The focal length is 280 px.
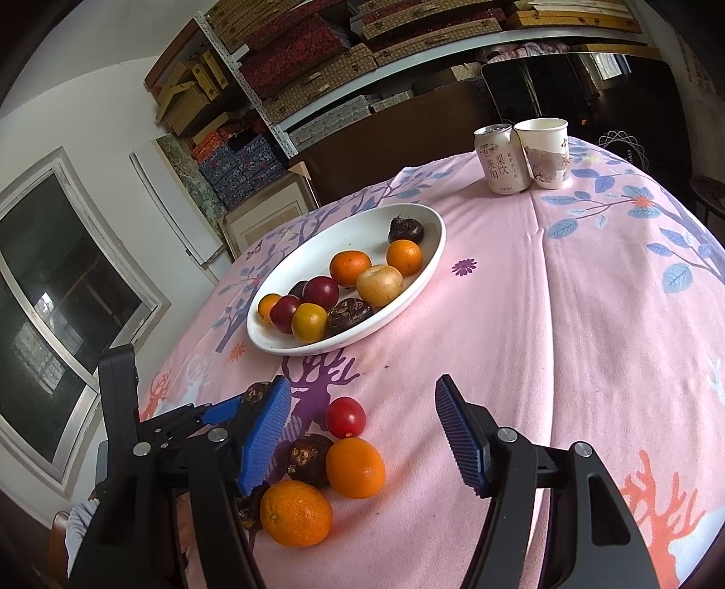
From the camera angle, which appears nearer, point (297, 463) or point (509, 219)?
point (297, 463)

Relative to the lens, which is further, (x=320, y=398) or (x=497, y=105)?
(x=497, y=105)

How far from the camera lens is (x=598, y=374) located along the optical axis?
12.3 cm

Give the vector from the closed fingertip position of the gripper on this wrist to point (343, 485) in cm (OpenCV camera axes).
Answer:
(-1.4, 6.5, 0.9)

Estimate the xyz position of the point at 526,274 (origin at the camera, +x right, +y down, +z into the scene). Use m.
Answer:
(0.140, -0.030, 0.211)

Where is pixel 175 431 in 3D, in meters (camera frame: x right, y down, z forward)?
(-0.171, 0.110, 0.191)

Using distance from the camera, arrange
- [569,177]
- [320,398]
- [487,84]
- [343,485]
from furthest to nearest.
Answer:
[487,84]
[569,177]
[320,398]
[343,485]

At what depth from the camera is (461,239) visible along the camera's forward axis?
295 mm

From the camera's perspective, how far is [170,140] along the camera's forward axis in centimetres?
112.2

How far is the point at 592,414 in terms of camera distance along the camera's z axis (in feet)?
0.364

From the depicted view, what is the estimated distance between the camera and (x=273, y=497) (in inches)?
5.23

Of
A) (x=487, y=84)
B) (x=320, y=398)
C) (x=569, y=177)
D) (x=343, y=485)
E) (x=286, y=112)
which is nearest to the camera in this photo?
(x=343, y=485)

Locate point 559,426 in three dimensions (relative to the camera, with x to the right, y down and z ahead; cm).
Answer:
(11.0, 6.7, 12.0)

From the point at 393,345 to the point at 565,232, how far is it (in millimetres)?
203

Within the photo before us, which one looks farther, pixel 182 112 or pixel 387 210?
pixel 182 112

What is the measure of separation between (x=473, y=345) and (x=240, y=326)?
34.8cm

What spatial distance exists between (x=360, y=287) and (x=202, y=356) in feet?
1.040

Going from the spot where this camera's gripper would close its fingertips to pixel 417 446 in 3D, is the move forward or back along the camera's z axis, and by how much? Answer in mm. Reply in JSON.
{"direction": "forward", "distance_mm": 31}

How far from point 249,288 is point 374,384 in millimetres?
383

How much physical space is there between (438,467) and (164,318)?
4.773 feet

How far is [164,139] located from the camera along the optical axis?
1.085 meters

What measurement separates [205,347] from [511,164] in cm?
53.9

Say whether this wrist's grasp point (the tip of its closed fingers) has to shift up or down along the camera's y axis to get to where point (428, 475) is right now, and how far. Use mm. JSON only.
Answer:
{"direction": "down", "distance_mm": 62}

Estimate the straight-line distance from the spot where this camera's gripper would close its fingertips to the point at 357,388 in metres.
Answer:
0.094

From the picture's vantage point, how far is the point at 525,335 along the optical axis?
6.88 inches

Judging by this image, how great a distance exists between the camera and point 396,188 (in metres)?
0.503

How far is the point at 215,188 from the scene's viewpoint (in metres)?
1.415
